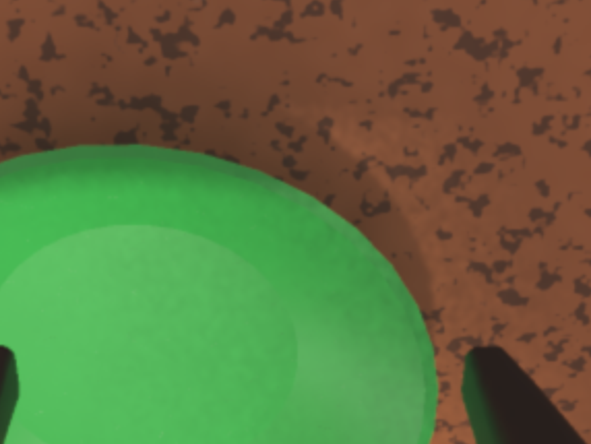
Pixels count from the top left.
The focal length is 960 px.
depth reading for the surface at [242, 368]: 250 mm.
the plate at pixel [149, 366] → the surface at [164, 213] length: 48 mm.
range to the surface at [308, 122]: 218 mm.
